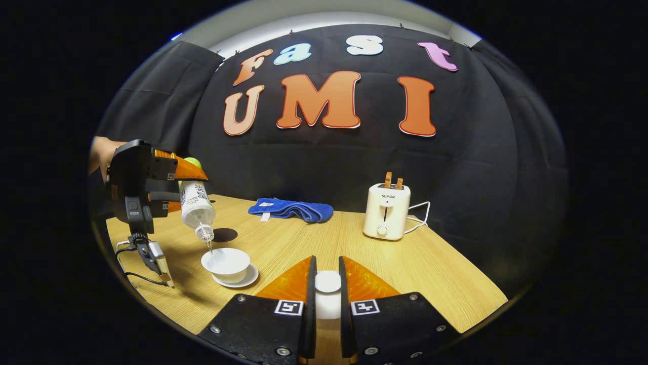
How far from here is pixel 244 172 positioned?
0.77m

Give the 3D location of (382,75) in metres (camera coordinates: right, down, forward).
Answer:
(0.235, -0.512, 0.480)

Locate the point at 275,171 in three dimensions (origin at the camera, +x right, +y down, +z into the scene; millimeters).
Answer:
(-233, -78, 728)

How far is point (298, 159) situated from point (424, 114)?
561 millimetres

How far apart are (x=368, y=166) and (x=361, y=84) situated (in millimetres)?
387

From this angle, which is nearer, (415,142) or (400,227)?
(400,227)

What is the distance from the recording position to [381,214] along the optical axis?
40.7 centimetres

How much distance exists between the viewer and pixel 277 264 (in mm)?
292

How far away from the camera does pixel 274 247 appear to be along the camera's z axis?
1.211 feet

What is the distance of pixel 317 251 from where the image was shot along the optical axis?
36.3 centimetres

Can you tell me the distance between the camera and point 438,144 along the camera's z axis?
477mm

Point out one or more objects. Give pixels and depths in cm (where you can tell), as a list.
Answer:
- folded blue towel [291,209]: 61.2 cm
- wooden table [435,268]: 24.1 cm
- white teacup lid [327,282]
- cable [139,276]
- cream toaster [386,211]: 39.8 cm

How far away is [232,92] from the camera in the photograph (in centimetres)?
70.5

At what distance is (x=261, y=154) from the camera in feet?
2.38

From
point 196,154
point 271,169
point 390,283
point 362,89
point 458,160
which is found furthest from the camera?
point 196,154

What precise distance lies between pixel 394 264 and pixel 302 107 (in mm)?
704

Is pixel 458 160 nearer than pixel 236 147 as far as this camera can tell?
Yes

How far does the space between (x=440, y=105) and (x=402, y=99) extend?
0.522 feet
